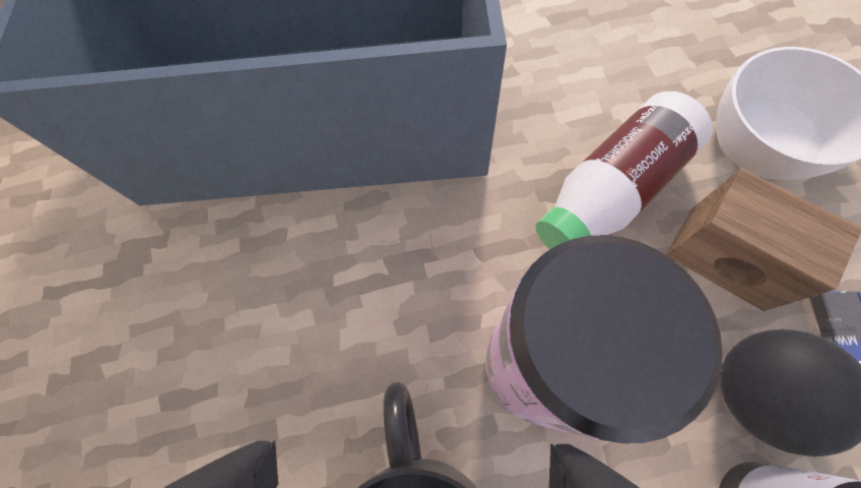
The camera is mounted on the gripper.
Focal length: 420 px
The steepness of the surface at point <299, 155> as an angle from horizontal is 90°.
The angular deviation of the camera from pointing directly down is 21°.
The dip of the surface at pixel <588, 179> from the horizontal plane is 34°.
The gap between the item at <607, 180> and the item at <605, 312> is 27 mm.
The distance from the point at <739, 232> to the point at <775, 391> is 76 mm.
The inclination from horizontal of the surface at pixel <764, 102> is 1°.
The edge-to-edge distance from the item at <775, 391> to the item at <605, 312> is 53 mm.
